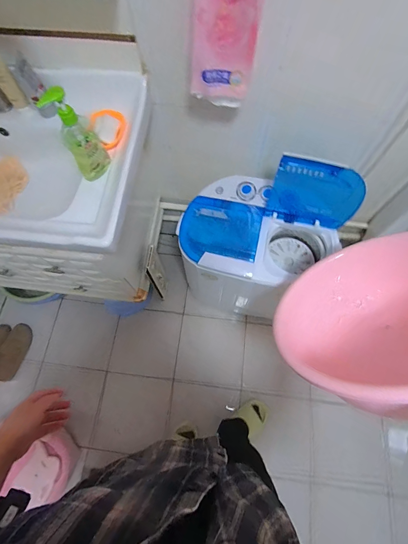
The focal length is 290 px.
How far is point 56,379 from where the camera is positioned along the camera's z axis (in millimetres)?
1323

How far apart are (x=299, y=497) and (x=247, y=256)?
108.6 centimetres

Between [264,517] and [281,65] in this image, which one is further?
[281,65]

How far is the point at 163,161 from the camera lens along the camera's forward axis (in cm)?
101.7

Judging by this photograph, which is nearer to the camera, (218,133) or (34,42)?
(34,42)

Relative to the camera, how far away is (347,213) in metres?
0.89

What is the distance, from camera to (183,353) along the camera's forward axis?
1.40m

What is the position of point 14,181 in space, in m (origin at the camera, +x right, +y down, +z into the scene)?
(-0.562, -0.269, 0.847)

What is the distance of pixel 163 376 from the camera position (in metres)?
1.36

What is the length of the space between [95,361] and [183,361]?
416 millimetres

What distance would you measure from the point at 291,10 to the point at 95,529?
95.5cm

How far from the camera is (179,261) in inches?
55.39

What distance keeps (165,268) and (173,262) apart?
0.165ft

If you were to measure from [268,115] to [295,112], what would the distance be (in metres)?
0.08

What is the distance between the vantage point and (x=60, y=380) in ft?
4.35

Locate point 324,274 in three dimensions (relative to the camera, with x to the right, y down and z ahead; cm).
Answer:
(33.2, 0.6, 78.8)

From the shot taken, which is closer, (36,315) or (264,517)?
(264,517)

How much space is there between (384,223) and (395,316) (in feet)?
1.74

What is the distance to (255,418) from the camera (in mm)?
1239

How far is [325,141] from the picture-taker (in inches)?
35.14

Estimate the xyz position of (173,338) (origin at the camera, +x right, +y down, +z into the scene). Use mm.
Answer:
(-152, 329, 1410)

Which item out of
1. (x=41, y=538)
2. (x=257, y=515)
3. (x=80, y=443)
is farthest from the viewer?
(x=80, y=443)

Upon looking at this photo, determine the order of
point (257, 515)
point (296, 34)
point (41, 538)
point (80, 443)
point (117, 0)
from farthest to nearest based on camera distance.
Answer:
point (80, 443) → point (296, 34) → point (117, 0) → point (257, 515) → point (41, 538)
